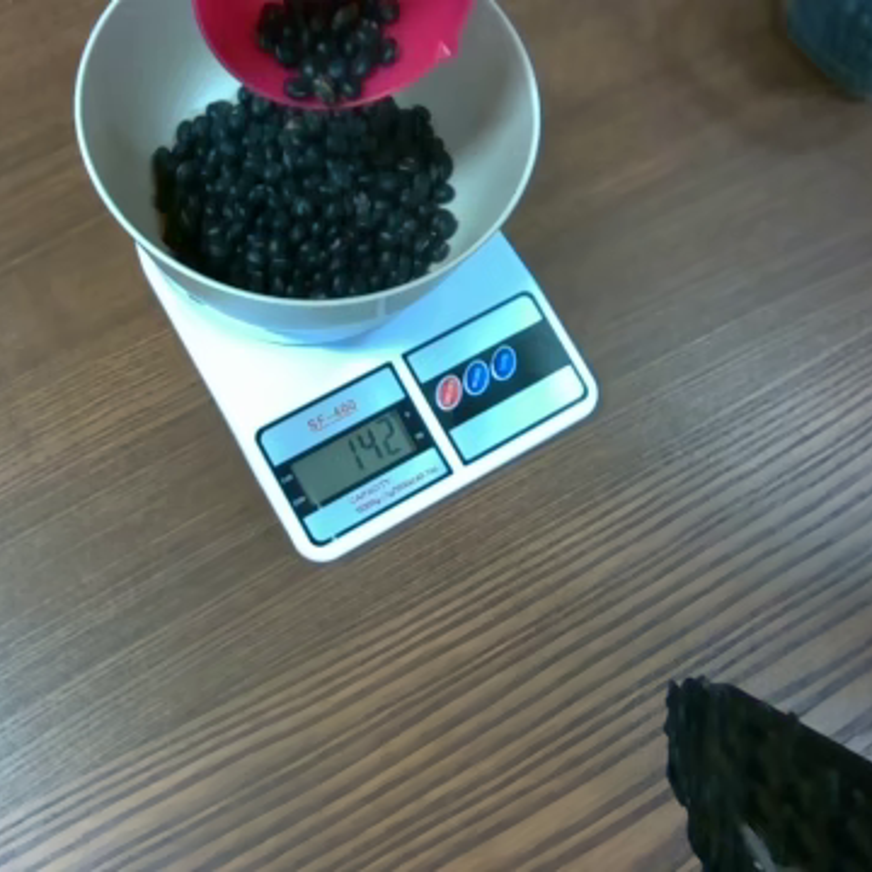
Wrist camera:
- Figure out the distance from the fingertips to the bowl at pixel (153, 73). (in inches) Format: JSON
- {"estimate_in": 11.6}
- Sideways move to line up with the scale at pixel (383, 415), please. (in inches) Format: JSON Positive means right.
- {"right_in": 1.0}
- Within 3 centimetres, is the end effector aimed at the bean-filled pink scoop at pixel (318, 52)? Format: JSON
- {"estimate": false}
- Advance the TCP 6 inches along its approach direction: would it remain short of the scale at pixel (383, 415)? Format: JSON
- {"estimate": true}
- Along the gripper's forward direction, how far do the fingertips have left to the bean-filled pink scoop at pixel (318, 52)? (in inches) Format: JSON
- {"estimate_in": 8.2}
